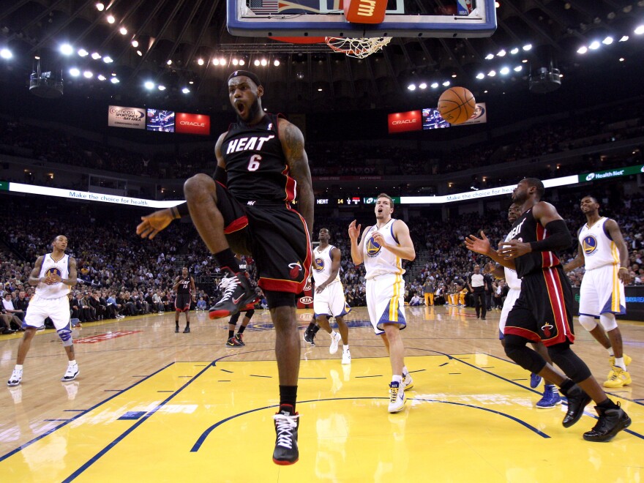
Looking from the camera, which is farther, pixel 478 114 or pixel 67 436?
pixel 478 114

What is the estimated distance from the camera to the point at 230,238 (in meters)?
2.79

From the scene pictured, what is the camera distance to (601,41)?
21.8 meters

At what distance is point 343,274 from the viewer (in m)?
29.6

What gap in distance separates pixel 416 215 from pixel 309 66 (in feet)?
57.8

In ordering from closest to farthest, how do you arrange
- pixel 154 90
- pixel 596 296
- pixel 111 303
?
pixel 596 296 → pixel 111 303 → pixel 154 90

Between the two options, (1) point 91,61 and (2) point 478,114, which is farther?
(2) point 478,114

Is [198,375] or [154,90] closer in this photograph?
[198,375]

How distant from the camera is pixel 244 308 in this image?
2.77m

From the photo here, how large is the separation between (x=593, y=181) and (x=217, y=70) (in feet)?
81.6

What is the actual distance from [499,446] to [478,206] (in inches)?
1396

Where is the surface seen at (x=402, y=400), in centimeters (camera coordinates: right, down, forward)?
(76, 150, 439)

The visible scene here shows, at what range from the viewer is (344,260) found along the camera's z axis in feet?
105

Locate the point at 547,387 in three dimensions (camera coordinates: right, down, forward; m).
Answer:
(2.19, 1.42, 4.51)

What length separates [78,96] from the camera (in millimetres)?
30844

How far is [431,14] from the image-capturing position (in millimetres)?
5500

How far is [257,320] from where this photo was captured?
55.6 feet

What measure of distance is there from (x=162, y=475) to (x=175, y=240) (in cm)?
3276

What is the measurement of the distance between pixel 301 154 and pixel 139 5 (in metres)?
20.1

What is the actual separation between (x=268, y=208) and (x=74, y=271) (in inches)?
196

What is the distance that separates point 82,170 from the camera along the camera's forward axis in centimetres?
3119

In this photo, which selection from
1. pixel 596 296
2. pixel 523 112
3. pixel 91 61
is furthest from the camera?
pixel 523 112

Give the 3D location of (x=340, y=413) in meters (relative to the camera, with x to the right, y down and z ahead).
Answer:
(0.17, 1.59, 4.32)
